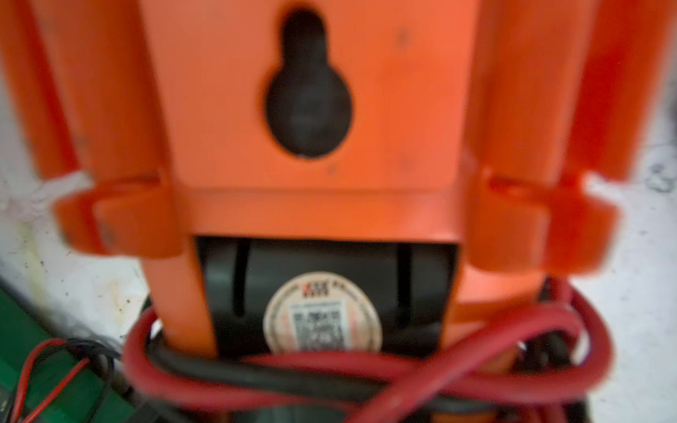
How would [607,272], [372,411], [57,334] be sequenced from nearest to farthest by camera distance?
1. [372,411]
2. [607,272]
3. [57,334]

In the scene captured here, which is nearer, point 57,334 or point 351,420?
point 351,420

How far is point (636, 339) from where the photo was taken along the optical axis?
0.126 meters

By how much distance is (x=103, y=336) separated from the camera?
6.23 inches

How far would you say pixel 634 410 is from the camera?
0.134 metres

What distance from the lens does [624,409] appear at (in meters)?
0.134

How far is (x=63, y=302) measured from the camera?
15.6cm

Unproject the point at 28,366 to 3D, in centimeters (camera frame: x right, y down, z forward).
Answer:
(-15.4, 7.2, 13.3)

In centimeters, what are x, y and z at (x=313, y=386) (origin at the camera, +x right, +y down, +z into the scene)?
(-0.5, 3.3, 5.5)

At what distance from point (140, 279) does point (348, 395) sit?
5.65 inches

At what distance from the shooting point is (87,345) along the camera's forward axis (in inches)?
6.04

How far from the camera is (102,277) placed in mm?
149

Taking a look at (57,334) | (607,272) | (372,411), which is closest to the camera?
(372,411)

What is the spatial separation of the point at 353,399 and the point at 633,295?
0.144 metres

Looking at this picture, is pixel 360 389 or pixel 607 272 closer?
pixel 360 389

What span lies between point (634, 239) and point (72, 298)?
0.286m

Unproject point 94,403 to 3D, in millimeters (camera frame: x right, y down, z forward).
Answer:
(-125, 92, 139)

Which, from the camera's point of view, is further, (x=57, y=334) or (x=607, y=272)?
(x=57, y=334)

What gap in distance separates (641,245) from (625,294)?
0.022 metres

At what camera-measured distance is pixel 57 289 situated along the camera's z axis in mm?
154

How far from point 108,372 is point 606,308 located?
25.5cm

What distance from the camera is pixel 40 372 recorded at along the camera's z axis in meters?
0.138

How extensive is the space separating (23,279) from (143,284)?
78 mm
